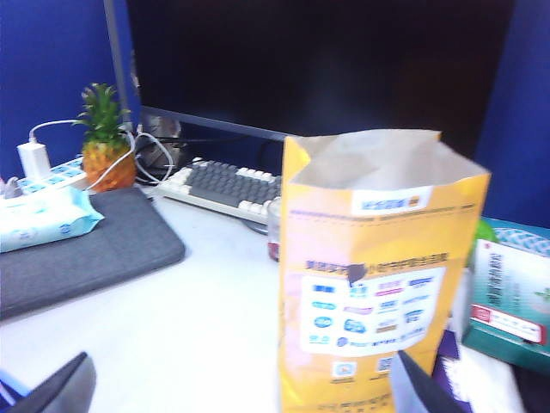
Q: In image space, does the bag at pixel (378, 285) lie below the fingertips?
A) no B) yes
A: A
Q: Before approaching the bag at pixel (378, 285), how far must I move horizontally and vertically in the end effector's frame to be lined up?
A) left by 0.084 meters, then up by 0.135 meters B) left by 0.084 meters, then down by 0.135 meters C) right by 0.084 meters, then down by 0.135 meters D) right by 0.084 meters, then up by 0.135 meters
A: C
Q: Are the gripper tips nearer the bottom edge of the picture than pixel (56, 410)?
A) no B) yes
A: A
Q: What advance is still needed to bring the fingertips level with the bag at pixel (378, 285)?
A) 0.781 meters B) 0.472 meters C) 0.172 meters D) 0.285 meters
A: C
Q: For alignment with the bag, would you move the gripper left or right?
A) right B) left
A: A
